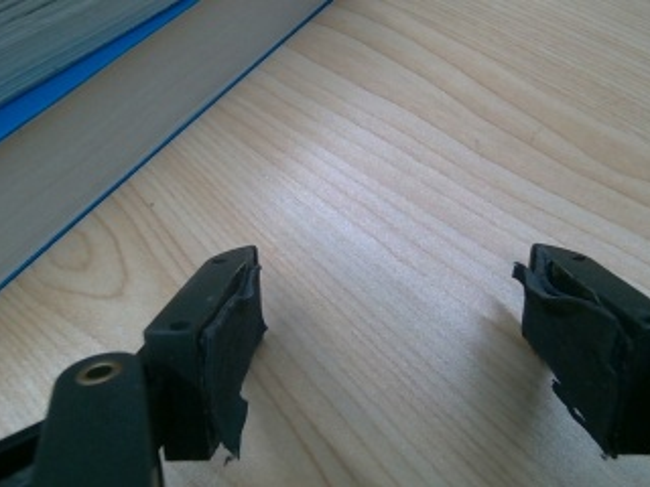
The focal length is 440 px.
The spot at pixel (340, 201) — depth (mm)? Answer: 126 mm
Could you work out the distance between the spot at pixel (415, 414) and the spot at pixel (104, 39) (mm)? Answer: 115 mm
Could you check which is nearer to the camera, the spot at pixel (372, 173) or the spot at pixel (399, 348)? Answer: The spot at pixel (399, 348)
